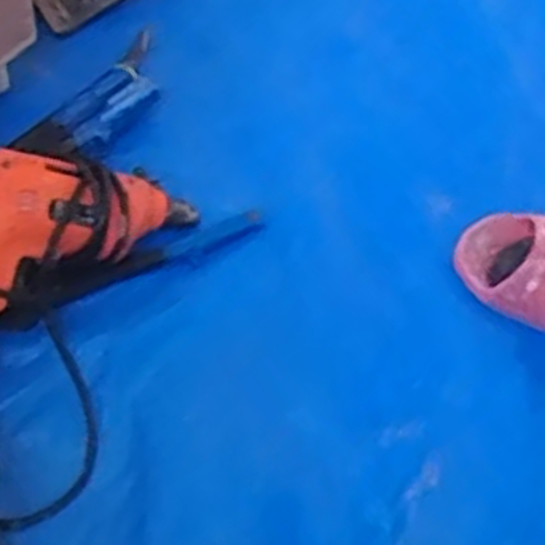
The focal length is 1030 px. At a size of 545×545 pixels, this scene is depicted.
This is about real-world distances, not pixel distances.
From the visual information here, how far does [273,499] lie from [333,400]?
0.101 metres

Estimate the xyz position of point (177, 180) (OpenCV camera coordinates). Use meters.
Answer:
(-0.088, -0.085, 0.951)

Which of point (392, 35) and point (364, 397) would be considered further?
point (392, 35)

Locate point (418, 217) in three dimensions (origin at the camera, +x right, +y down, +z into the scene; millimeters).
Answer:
(138, -53, 979)

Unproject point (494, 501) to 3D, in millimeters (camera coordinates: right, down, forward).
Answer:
(173, 175, 837)

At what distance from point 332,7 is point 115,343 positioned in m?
0.472

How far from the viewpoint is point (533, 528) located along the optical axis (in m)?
0.830

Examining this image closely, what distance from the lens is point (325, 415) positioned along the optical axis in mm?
877

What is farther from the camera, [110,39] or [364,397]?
[110,39]

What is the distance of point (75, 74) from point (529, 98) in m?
0.469

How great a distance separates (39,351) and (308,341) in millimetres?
229

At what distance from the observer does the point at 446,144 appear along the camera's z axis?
1.026 metres

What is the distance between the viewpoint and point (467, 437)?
865 mm

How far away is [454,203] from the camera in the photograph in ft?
3.239

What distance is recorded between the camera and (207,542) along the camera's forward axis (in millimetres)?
804

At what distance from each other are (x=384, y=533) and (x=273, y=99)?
17.00 inches

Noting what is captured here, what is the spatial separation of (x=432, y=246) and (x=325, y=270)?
103 millimetres

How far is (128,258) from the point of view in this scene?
0.895 m

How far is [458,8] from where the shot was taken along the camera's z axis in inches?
43.85

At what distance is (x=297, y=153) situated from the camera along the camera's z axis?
3.284ft
